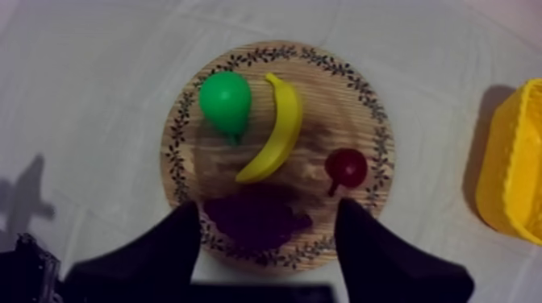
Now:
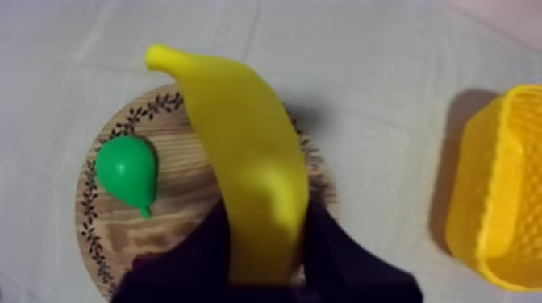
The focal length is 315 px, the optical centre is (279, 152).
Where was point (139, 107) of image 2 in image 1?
[240, 55]
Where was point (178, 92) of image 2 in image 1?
[275, 47]
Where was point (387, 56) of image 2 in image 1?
[439, 48]
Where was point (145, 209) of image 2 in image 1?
[234, 138]
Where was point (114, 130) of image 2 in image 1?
[214, 70]
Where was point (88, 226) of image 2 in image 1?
[174, 148]
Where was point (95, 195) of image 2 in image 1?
[186, 122]
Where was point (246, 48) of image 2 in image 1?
[332, 25]
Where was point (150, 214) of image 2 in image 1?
[238, 143]
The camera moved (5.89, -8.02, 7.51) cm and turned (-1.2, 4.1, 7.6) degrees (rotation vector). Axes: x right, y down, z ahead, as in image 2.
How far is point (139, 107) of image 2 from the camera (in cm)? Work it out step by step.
Match in image 1: (240, 55)
Lens distortion: too large to triangulate
Depth ~ 33.1 cm
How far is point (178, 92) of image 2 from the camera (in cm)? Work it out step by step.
Match in image 1: (275, 47)
Lens distortion: too large to triangulate
Depth ~ 33.4 cm
